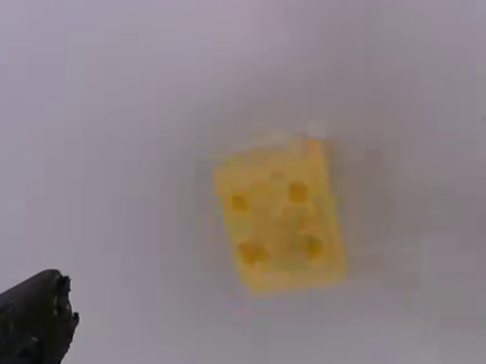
side-to-side offset of the small yellow block at [278, 215] from fingertips
Answer: That's 0.4 centimeters left.
Is the gripper going to be short of the small yellow block at [278, 215] even after moving 9 centimeters in the direction it points?
Answer: no
